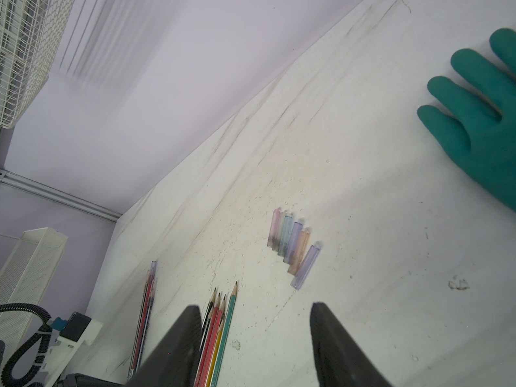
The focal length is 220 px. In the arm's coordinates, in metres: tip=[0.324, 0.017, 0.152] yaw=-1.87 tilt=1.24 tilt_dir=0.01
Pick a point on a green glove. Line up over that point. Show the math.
Green glove: pixel (507, 144)
Going straight down, the gripper lands at: (368, 343)
Gap right in the image ≈ 0.133 m
Gap up in the image ≈ 0.101 m
Image right, in the arm's axes = (cos(yaw), sin(yaw)) = (cos(-1.87), sin(-1.87)) = (-0.295, -0.956)
Image up, in the arm's axes = (-sin(yaw), cos(yaw)) = (0.956, -0.295)
Move = gap right × image right + gap up × image up = 0.133 × (-0.295, -0.956) + 0.101 × (0.956, -0.295) = (0.057, -0.157) m
New position = tip + move = (0.324, 0.017) + (0.057, -0.157) = (0.381, -0.140) m
Distance to move = √(0.057² + (-0.157)²) = 0.167 m
Lined up before moving (within 0.02 m)? 0.167 ≥ 0.02, so no
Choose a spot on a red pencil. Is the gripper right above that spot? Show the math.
Red pencil: pixel (216, 307)
Going straight down, the gripper lands at: (368, 343)
Gap right in the image ≈ -0.188 m
Gap up in the image ≈ 0.048 m
Image right, in the arm's axes = (cos(yaw), sin(yaw)) = (cos(-1.87), sin(-1.87)) = (-0.295, -0.956)
Image up, in the arm's axes = (-sin(yaw), cos(yaw)) = (0.956, -0.295)
Move = gap right × image right + gap up × image up = -0.188 × (-0.295, -0.956) + 0.048 × (0.956, -0.295) = (0.101, 0.166) m
New position = tip + move = (0.324, 0.017) + (0.101, 0.166) = (0.425, 0.183) m
Distance to move = √(0.101² + 0.166²) = 0.194 m
Lined up (within 0.02 m)? 0.194 ≥ 0.02, so no
